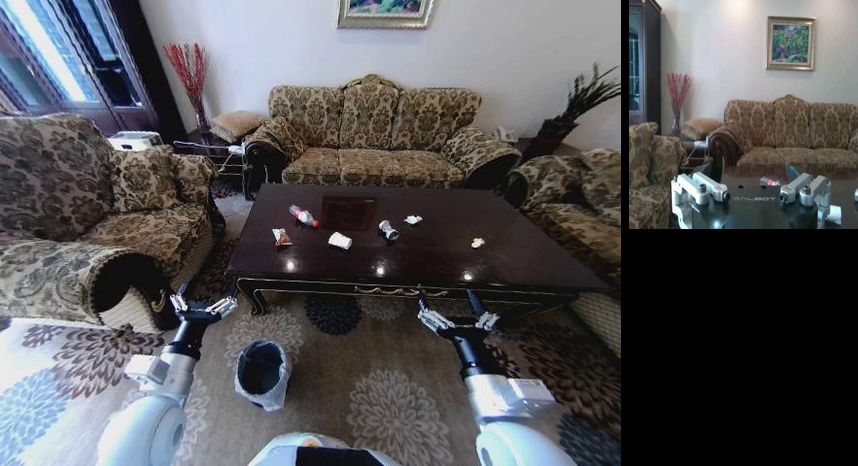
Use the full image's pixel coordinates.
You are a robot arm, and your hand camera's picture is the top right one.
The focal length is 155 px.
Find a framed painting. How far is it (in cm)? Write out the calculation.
Location: (790, 43)
Opposite edges: (767, 42), (815, 44)
Apparent span = sqrt((815 - 767)**2 + (44 - 42)**2) = 48 px
Physical span ~ 81.4 cm
Depth = focal length * physical span / apparent span = 155 * 81.4 / 48 = 262.9 cm
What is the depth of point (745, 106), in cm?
240.9
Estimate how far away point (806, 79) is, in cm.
267.5
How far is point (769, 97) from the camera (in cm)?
269.5
